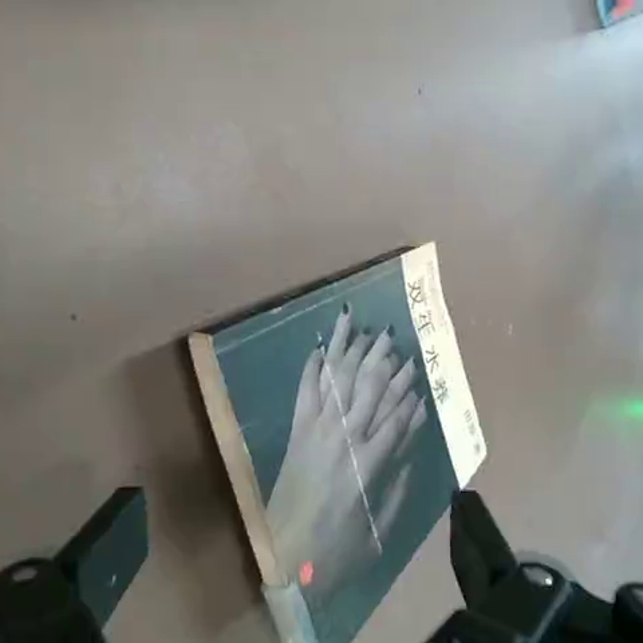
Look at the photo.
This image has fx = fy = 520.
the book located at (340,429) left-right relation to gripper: right
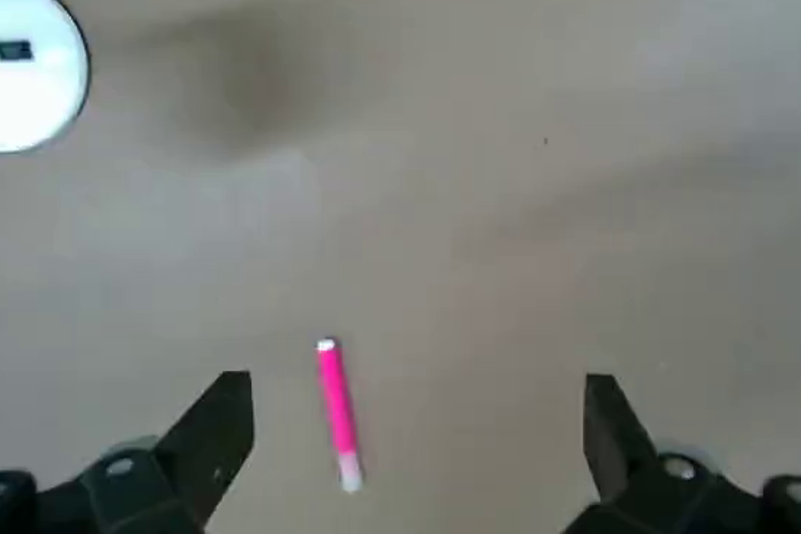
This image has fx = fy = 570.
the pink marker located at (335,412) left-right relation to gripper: left
